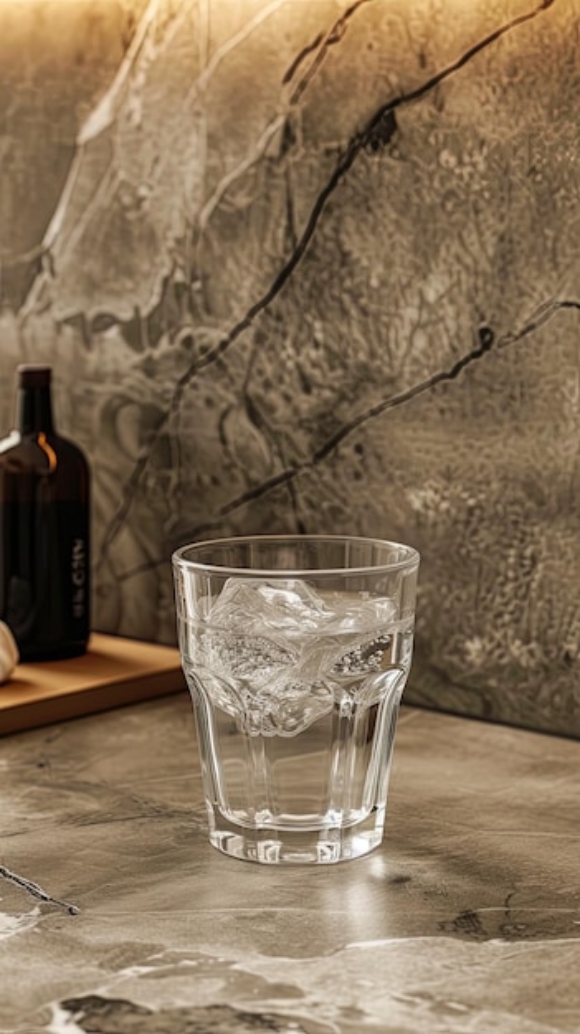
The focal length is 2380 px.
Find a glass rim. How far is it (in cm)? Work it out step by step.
Pixel: (298, 570)
Edges: (172, 557), (417, 557)
Span in the image = 417 - 172 = 245 px
Physical span: about 8.8 cm
Depth = focal length * physical span / span in the image = 2380 * 8.8 / 245 = 85.5 cm
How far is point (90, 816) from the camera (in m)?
0.892
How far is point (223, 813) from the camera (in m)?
0.856
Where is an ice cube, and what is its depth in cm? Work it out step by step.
Pixel: (268, 607)
Edges: (205, 608), (331, 611)
Span in the image = sqrt((331 - 205)^2 + (611 - 608)^2) = 126 px
Physical span: about 4.4 cm
Depth = focal length * physical span / span in the image = 2380 * 4.4 / 126 = 83.1 cm
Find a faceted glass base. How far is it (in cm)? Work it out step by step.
Pixel: (298, 843)
Edges: (213, 844), (380, 841)
Span in the image = sqrt((380 - 213)^2 + (844 - 841)^2) = 167 px
Physical span: about 5.9 cm
Depth = focal length * physical span / span in the image = 2380 * 5.9 / 167 = 84.1 cm
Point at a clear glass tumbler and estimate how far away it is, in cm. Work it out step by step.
Pixel: (294, 687)
Edges: (294, 535), (294, 863)
Span in the image = 863 - 535 = 328 px
Physical span: about 11.6 cm
Depth = focal length * physical span / span in the image = 2380 * 11.6 / 328 = 84.2 cm
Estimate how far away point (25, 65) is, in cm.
117.9
